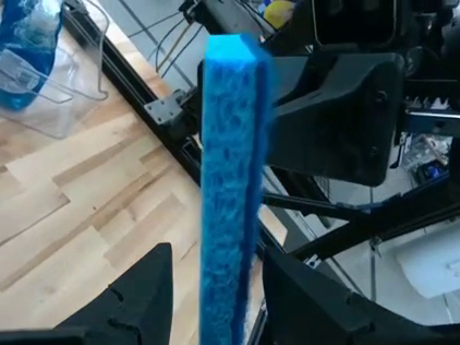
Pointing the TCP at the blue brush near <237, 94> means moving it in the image up.
